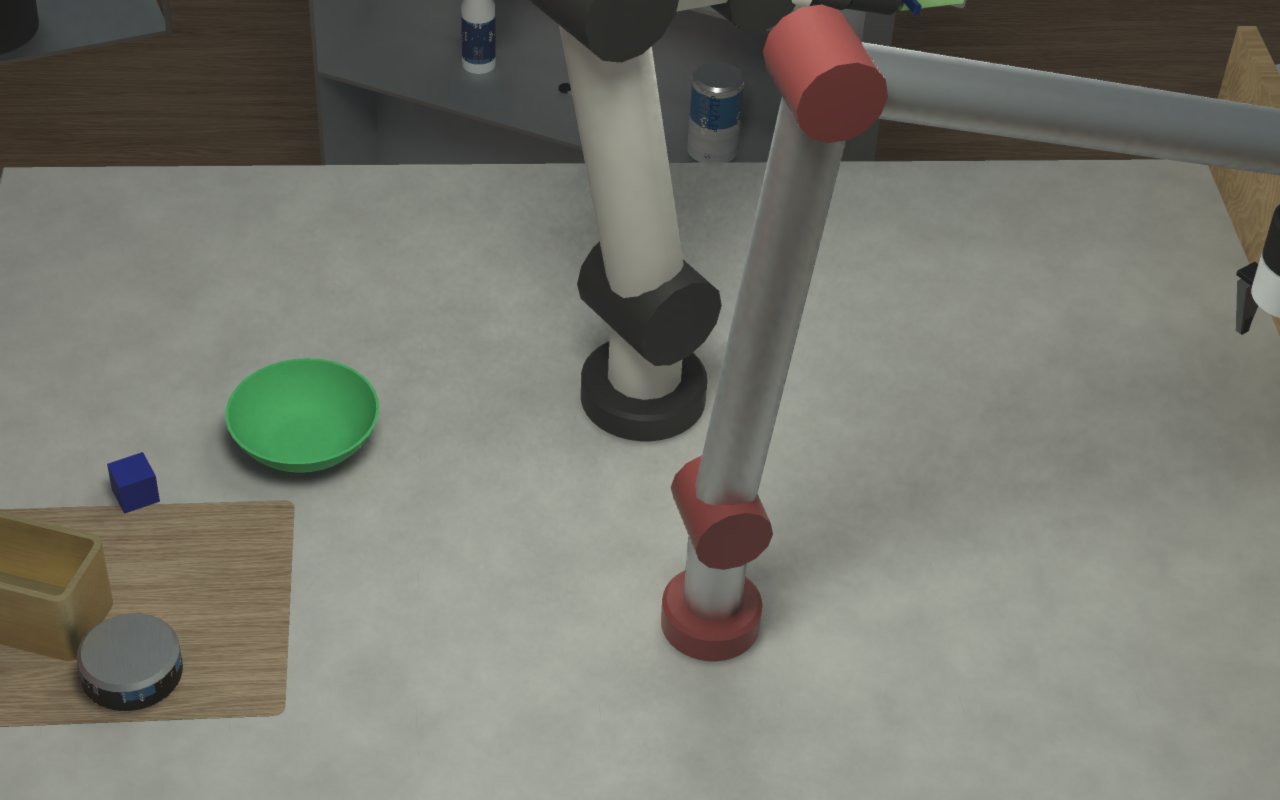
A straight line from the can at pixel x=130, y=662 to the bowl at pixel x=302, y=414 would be 0.4 metres long.
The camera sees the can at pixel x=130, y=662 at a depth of 1.8 metres.
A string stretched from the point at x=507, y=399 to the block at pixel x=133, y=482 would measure 0.4 metres.
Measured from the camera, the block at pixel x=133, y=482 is 1.9 metres away.
